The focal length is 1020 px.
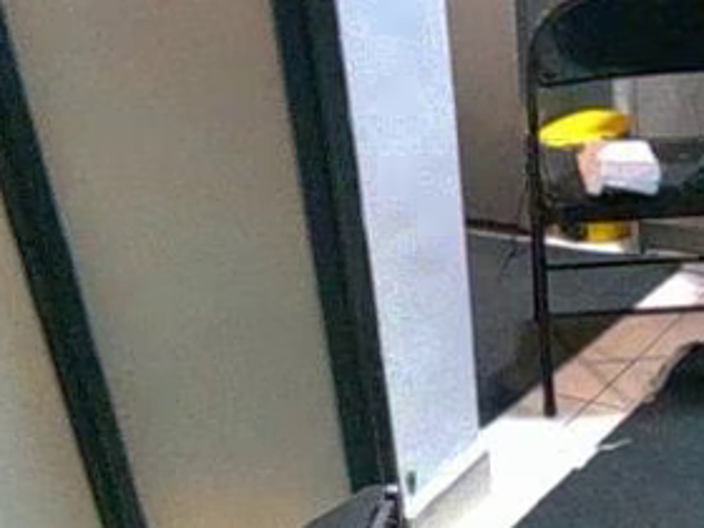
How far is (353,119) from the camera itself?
1.181 metres

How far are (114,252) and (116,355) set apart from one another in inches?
4.55

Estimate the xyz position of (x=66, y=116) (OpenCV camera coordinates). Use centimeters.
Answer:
(-27.6, -14.0, 107.8)

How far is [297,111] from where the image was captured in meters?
1.157

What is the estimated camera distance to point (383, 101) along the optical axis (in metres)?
1.216

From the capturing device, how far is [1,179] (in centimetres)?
105.8

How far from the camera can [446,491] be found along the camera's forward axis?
4.595 ft

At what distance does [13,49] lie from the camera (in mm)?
1046

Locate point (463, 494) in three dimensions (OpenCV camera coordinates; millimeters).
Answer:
(160, 333, 1437)

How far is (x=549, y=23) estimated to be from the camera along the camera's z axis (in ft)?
4.999

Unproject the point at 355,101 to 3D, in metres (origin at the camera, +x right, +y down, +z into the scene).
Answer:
(0.008, -0.177, 1.181)

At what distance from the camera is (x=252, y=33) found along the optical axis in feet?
3.682

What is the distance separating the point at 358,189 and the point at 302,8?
205 mm

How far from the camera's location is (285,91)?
1150mm
